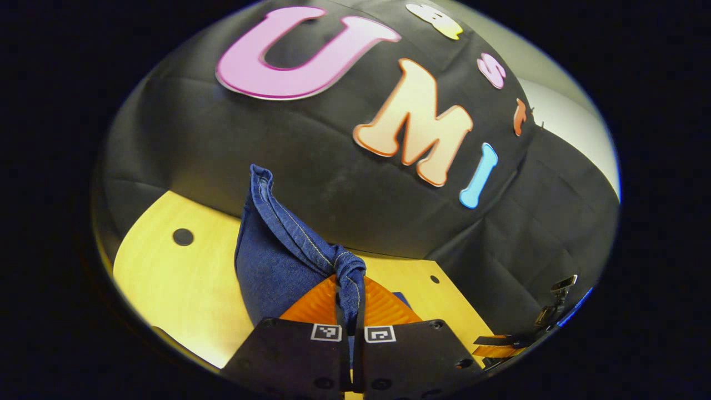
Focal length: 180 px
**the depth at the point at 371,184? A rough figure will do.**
Roughly 41 centimeters.

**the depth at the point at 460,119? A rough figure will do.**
Roughly 38 centimeters.

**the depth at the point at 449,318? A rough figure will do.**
Roughly 42 centimeters.

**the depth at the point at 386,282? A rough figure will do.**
Roughly 48 centimeters.

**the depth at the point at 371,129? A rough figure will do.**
Roughly 33 centimeters.

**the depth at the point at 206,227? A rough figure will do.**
Roughly 31 centimeters.

